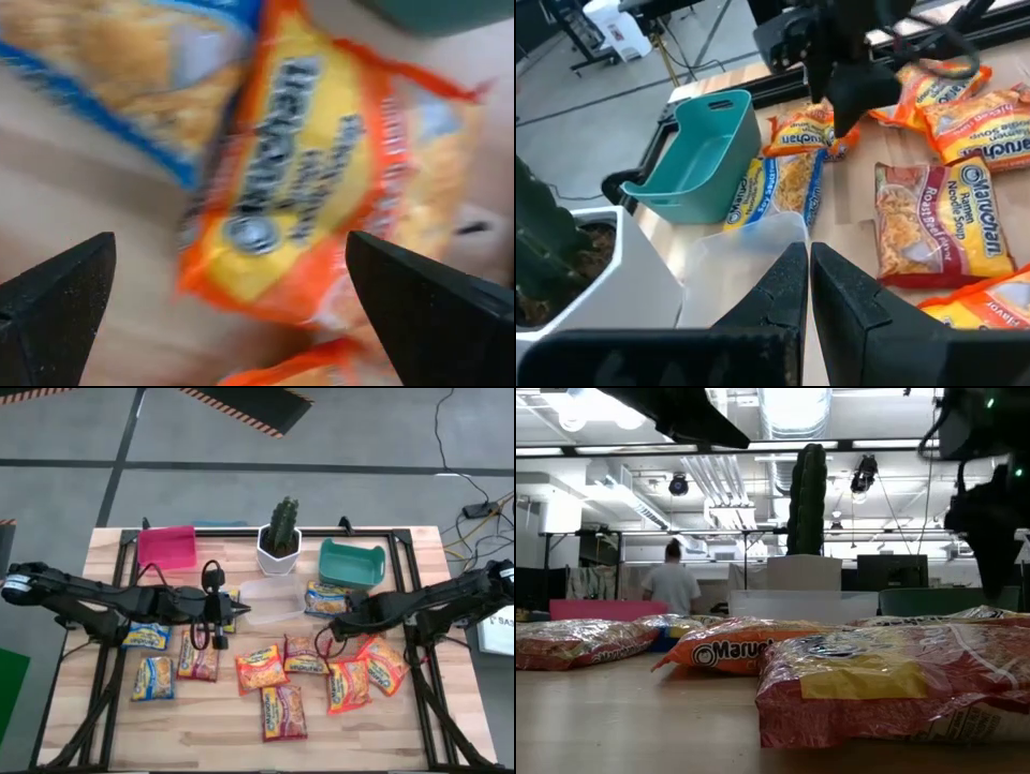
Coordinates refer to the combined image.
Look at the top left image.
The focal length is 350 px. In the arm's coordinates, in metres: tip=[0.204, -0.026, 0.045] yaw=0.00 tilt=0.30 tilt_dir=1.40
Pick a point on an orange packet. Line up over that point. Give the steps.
Orange packet: pixel (316, 182)
Going straight down, the gripper lands at: (227, 233)
Error right in the image ~ 0.035 m
Error up in the image ~ 0.020 m
Image right, in the arm's axes = (cos(yaw), sin(yaw)) = (cos(0.00), sin(0.00)) = (1.000, 0.000)
Image up, in the arm's axes = (-sin(yaw), cos(yaw)) = (0.000, 1.000)
Move = error right * image right + error up * image up = 0.035 * (1.000, 0.000) + 0.020 * (0.000, 1.000) = (0.035, 0.020) m
Target = tip + move = (0.204, -0.026) + (0.035, 0.020) = (0.239, -0.006) m
Distance to move = sqrt(0.035**2 + 0.020**2) = 0.040 m
Already lined up (within 0.02 m)? 0.040 >= 0.02, so no
